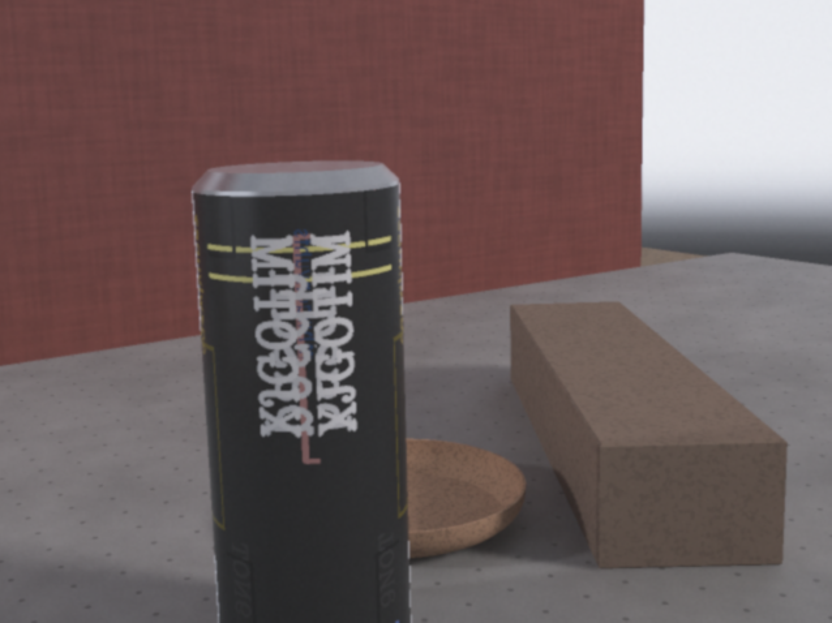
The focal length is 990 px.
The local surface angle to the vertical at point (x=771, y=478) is 0°.
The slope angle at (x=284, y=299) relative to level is 90°.
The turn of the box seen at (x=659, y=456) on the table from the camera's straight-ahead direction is 2°.
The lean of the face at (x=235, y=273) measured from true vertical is 0°.
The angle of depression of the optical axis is 12°.
